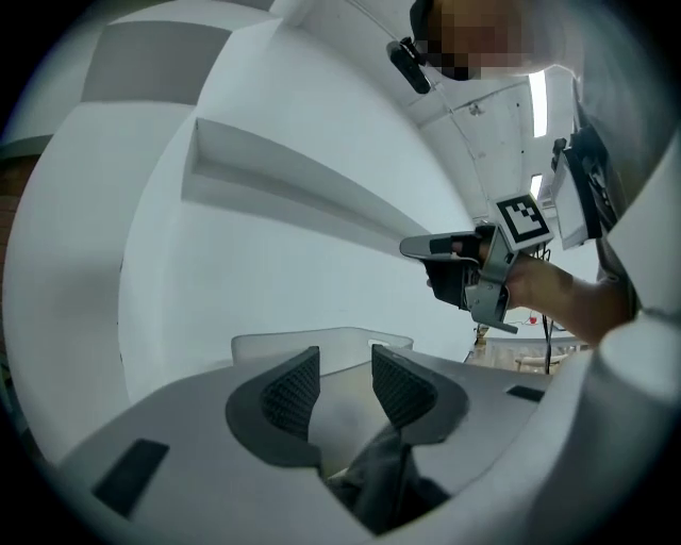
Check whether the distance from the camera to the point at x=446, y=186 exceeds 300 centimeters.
no
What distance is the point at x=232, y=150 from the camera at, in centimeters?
It's about 33.3 centimeters away.
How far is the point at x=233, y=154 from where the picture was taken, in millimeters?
349 millimeters from the camera.
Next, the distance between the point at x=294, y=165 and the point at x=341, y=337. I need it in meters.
Best guess: 0.555 meters.
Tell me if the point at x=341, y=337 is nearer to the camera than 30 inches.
yes
